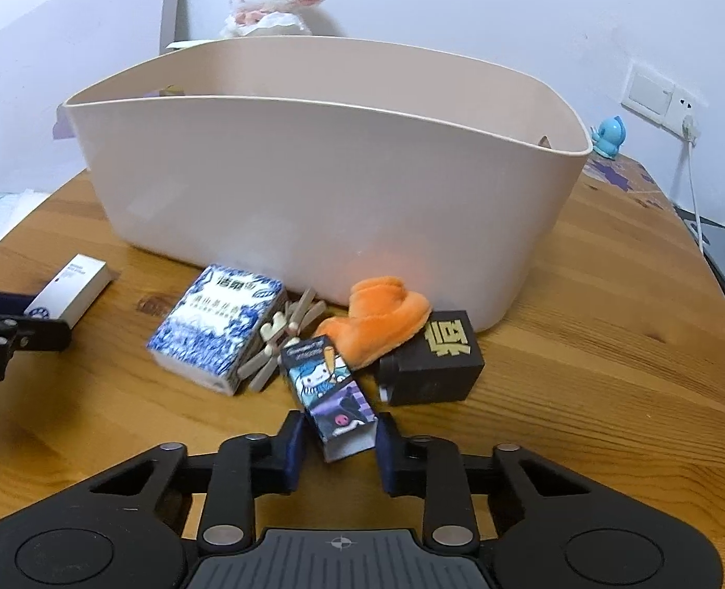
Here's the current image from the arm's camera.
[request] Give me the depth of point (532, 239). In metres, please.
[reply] approximately 0.154 metres
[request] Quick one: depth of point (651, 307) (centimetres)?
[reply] approximately 25.2 centimetres
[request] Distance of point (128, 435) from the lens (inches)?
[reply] approximately 6.0 inches
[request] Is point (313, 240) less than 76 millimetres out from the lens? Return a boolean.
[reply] false
